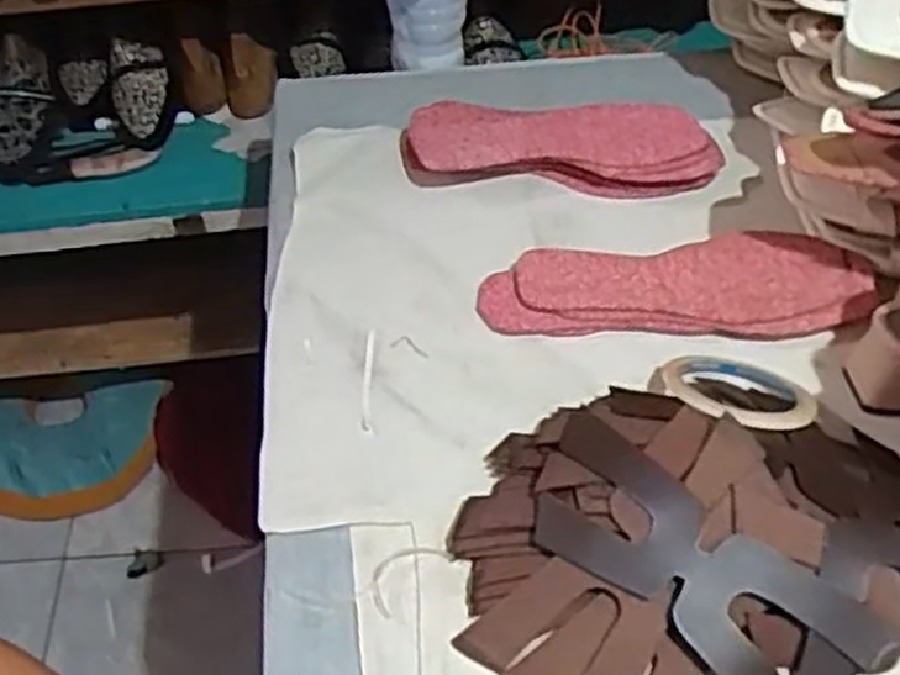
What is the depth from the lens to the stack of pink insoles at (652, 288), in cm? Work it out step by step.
Edge pixels: (479, 285), (876, 285)
Real size across the view: about 30.2 cm
Size in the image = 876 - 479 = 397 px
Focal length: about 980 px
Depth = focal length * real size / size in the image = 980 * 30.2 / 397 = 74.5 cm
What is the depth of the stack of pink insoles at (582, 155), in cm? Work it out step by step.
Edge pixels: (401, 147), (721, 151)
Real size across the view: about 28.0 cm
Size in the image = sqrt((721 - 401)^2 + (151 - 147)^2) = 320 px
Depth = focal length * real size / size in the image = 980 * 28.0 / 320 = 85.8 cm
